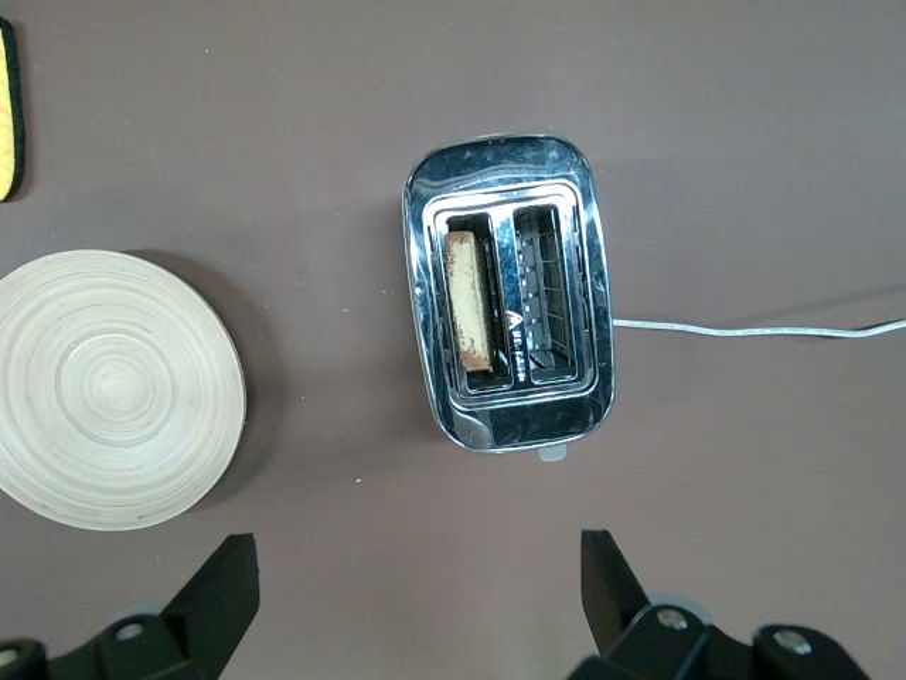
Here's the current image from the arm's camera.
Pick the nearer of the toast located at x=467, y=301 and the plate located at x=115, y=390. toast
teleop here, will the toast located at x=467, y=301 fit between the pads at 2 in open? yes
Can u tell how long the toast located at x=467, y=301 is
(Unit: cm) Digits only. 11.1
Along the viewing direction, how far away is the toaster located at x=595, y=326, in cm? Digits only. 43.6
